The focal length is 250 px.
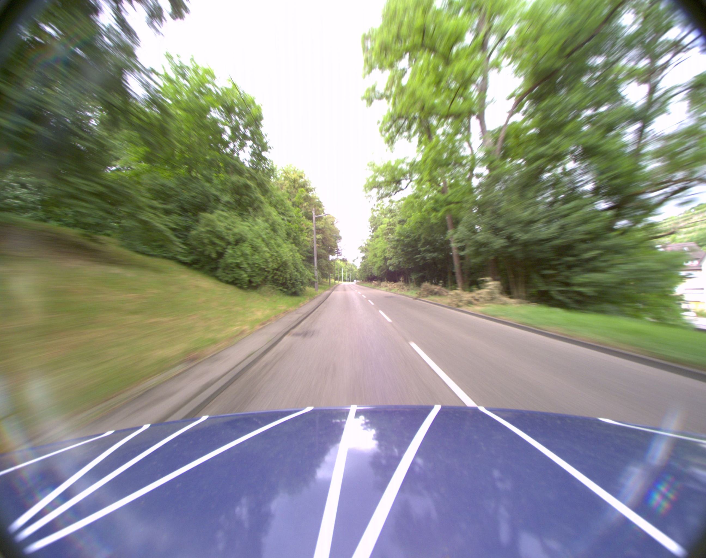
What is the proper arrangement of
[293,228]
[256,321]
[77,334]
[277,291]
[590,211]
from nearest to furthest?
[77,334] < [256,321] < [590,211] < [277,291] < [293,228]

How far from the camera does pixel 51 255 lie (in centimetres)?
797

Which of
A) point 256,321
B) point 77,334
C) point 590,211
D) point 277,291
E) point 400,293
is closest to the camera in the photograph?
point 77,334

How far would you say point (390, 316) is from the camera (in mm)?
10780

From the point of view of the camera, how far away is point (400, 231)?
23.7 meters

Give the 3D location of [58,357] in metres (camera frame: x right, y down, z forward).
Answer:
(-4.69, 1.20, 3.94)

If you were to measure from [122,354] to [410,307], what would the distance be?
11.7 meters

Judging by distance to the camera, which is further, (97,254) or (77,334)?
(97,254)

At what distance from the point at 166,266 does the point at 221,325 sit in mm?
7689

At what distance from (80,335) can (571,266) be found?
15373 millimetres

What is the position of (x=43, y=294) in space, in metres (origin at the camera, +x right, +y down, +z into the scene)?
(-6.92, 0.27, 5.51)

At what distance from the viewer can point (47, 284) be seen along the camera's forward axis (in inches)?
236

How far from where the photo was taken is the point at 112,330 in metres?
5.13

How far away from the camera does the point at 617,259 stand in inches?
402

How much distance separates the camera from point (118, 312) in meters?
5.94

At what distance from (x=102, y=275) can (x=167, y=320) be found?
3.56m

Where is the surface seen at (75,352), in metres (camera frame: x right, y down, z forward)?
(-4.66, 1.19, 4.14)

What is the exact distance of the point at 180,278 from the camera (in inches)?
436

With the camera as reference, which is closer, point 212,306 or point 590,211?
point 212,306

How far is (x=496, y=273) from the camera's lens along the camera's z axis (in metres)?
13.2

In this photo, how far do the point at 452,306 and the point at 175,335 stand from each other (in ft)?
34.8

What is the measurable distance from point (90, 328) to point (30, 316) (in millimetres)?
908

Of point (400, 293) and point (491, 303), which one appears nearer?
point (491, 303)
